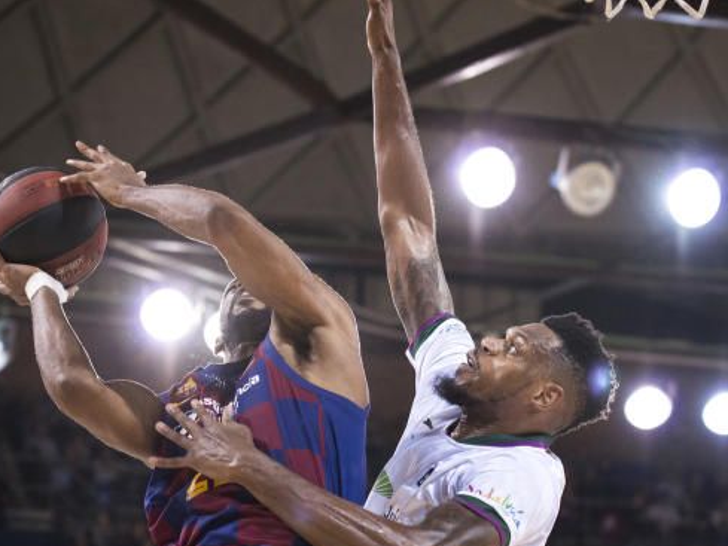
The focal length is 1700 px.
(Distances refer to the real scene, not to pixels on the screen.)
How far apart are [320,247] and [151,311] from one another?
1.73 m

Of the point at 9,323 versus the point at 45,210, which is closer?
the point at 45,210

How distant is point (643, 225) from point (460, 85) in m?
3.28

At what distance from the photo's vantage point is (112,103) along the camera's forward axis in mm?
18803

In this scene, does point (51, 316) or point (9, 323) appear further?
point (9, 323)

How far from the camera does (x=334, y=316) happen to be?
15.3ft

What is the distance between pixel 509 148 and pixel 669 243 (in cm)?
582

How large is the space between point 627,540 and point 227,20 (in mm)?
12827

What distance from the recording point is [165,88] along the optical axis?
1888cm

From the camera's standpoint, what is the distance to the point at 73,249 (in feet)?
16.4

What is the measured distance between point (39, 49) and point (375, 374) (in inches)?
298

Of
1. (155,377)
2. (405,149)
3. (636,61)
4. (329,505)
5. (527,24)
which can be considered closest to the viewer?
(329,505)

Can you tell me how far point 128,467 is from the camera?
2092cm

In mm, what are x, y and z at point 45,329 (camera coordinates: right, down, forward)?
(-896, 159, 4771)

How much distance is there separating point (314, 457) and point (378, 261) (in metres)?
10.3

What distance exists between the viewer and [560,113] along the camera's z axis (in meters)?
19.4

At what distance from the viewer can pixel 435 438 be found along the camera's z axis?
203 inches

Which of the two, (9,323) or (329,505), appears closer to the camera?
(329,505)

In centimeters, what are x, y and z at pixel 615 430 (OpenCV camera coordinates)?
(376, 236, 2524)

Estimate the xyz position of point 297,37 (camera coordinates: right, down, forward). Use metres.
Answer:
(-0.74, -2.58, 18.71)

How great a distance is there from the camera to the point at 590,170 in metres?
13.4

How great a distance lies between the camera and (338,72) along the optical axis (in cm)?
1887

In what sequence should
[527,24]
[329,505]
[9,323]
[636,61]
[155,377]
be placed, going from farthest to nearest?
[155,377] → [636,61] → [9,323] → [527,24] → [329,505]
